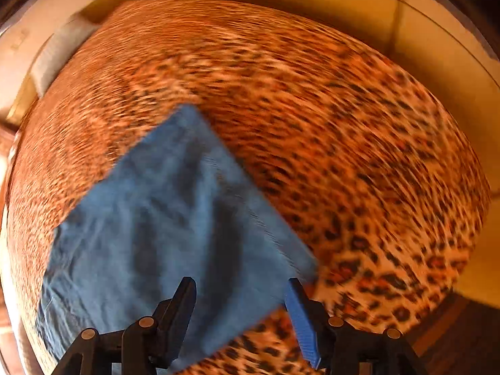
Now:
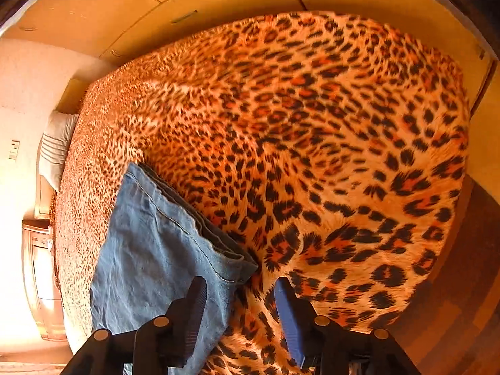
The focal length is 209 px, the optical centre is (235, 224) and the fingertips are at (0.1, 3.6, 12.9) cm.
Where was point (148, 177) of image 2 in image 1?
[214, 132]
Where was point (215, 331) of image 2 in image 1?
[248, 323]
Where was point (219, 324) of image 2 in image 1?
[255, 317]
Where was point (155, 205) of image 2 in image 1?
[216, 167]
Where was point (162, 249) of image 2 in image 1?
[209, 220]
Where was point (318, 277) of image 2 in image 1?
[361, 302]
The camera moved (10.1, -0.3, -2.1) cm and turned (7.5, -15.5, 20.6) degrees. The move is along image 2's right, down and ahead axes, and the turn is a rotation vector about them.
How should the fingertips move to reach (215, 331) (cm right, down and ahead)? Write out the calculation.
Match in image 1: (248, 323)
Lens distortion: large, but it mostly cancels out here
With the camera's turn undone = (248, 323) rotated by (-7.5, 15.5, -20.6) degrees = (356, 345)
Disparity in x = 356 − 215 = 141 px
Pixels from centre = 356 − 235 = 121 px
Depth = (focal length × move right − pixels from centre × move ahead) ÷ disparity = (209 × 10.1 − 121 × (-2.1)) ÷ 141 = (2110.9 − (-254.1)) ÷ 141 = 2365 ÷ 141 = 16.8 cm
Right of the camera ≈ -1.8 cm
Down from the camera ≈ 9.6 cm
Offset = (right, down, depth) − fingertips = (-1.8, 9.6, 16.8) − (0.1, 3.6, 12.9) = (-1.9, 6.0, 3.9) cm
Between the fingers? no
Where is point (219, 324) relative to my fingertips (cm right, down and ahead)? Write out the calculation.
Match in image 1: (255, 317)
Lens distortion: small
With the camera's turn undone = (255, 317) rotated by (-7.5, 15.5, -20.6) degrees = (361, 336)
Disparity in x = 361 − 219 = 142 px
Pixels from centre = 361 − 235 = 126 px
Depth = (focal length × move right − pixels from centre × move ahead) ÷ disparity = (209 × 10.1 − 126 × (-2.1)) ÷ 142 = (2110.9 − (-264.6)) ÷ 142 = 2375.5 ÷ 142 = 16.7 cm
Right of the camera ≈ -1.4 cm
Down from the camera ≈ 8.6 cm
Offset = (right, down, depth) − fingertips = (-1.4, 8.6, 16.7) − (0.1, 3.6, 12.9) = (-1.5, 5.0, 3.8) cm
Between the fingers? no
